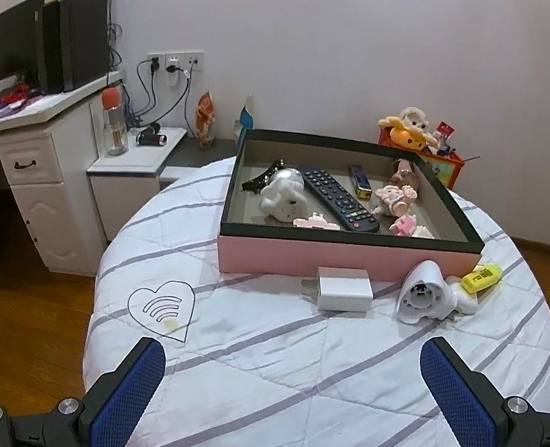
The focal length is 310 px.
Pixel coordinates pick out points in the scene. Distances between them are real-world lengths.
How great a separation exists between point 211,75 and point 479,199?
1.480 meters

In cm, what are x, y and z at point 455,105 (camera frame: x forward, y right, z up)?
(114.4, 79.9, 55.2)

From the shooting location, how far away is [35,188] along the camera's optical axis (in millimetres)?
843

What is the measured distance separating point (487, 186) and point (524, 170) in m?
0.267

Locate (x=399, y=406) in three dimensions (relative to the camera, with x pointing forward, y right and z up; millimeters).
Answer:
(194, 96, -141)

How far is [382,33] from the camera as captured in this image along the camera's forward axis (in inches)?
39.62

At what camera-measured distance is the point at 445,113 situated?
1175 millimetres

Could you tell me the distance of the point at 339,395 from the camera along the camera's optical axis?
203 mm

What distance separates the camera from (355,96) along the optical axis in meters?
1.181

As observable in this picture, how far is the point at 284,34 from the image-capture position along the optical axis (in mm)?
1042

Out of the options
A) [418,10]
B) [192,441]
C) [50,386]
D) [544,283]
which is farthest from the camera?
[544,283]

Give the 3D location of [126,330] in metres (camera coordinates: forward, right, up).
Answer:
(0.229, -0.127, -0.088)

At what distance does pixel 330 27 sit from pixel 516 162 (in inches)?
46.39

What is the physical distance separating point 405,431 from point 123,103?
1.435 meters

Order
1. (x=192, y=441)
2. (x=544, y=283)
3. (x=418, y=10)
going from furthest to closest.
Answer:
(x=544, y=283) > (x=418, y=10) > (x=192, y=441)

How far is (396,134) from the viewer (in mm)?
1035

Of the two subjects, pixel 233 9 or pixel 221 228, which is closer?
pixel 221 228

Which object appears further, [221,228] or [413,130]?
[413,130]

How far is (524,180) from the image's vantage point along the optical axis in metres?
1.314

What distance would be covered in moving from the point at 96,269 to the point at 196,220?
1.019 metres

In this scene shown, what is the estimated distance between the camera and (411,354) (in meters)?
0.234

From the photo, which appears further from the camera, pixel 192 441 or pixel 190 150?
pixel 190 150

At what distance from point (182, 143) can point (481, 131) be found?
4.512 feet
